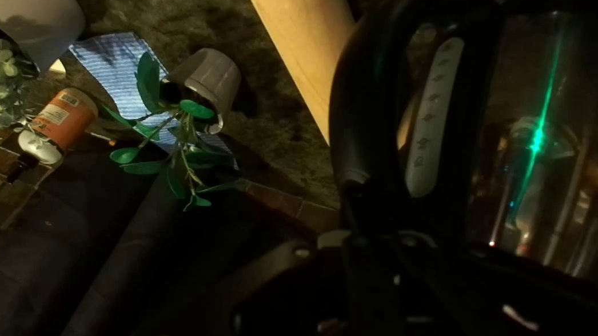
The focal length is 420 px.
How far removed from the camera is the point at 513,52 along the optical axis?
0.234 metres

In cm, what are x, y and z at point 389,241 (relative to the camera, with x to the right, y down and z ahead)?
(2.8, 2.3, 13.1)

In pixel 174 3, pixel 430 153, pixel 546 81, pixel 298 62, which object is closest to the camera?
pixel 430 153

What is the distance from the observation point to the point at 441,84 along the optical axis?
214 millimetres

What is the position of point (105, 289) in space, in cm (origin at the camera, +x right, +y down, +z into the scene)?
(-23.9, 15.0, 50.5)

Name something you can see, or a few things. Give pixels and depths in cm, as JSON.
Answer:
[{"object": "orange bottle", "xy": [64, 118], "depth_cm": 64.3}]

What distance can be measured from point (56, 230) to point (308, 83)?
1.538 ft

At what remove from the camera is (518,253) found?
0.681ft

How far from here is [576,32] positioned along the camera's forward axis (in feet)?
0.750

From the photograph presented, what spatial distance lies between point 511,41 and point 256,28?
23.5 cm

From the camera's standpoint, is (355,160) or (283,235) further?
(283,235)

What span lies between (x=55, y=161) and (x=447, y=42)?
614 millimetres

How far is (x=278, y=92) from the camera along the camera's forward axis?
0.465m

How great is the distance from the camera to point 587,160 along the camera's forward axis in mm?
217

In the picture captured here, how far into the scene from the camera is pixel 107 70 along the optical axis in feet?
1.896

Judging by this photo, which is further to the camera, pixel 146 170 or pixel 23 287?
pixel 23 287

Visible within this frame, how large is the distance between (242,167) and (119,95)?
213 mm

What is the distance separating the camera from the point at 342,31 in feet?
1.025
